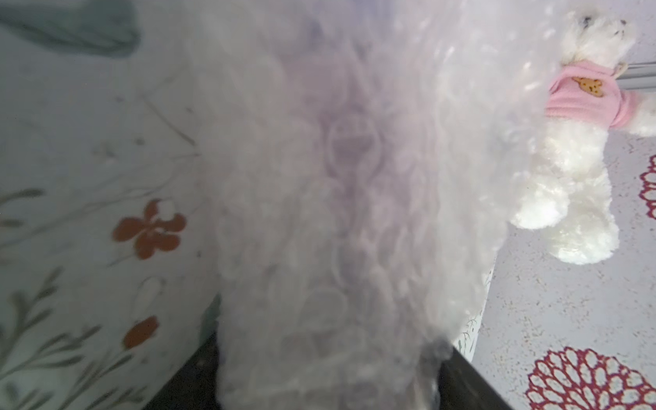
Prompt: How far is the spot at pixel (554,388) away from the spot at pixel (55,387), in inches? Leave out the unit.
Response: 25.1

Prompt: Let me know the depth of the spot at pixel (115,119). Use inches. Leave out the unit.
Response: 2.7

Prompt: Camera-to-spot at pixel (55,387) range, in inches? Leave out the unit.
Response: 2.7

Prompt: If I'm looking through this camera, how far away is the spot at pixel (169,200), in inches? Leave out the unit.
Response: 3.2

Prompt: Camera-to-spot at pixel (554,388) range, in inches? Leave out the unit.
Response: 17.7

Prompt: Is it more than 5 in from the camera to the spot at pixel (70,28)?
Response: no

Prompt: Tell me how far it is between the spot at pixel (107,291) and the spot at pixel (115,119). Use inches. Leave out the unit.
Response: 1.7

